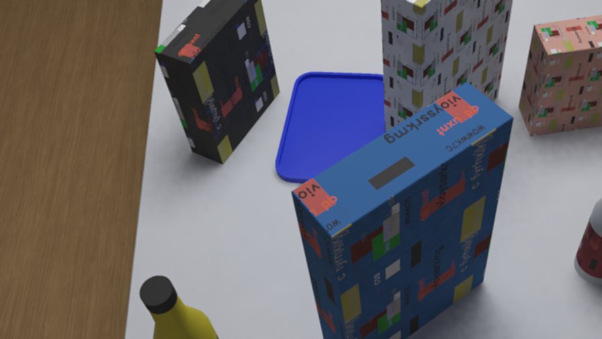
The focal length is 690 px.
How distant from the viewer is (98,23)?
8.859 ft

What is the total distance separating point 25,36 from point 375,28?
200.4 centimetres

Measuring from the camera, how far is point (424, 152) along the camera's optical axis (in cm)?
58.5

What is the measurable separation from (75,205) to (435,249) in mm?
1690

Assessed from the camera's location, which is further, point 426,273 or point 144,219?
point 144,219

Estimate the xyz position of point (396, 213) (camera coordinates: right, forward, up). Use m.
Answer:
(0.081, 0.582, -0.037)

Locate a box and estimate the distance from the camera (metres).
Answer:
(405,219), 0.600 metres

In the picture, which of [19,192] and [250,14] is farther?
[19,192]

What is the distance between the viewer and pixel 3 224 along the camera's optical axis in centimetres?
213.6

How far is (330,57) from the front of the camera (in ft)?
3.615

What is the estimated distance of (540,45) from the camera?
0.857 metres

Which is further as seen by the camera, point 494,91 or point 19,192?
point 19,192

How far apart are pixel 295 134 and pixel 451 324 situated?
1.183ft

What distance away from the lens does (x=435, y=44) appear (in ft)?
2.534

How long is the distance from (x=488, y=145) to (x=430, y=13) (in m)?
0.192

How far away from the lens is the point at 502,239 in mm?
862

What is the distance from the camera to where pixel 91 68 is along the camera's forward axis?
2.540m

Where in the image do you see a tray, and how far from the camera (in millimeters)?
(328,122), 1013 millimeters

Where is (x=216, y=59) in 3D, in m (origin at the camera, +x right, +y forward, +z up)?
(-0.109, 0.881, 0.141)
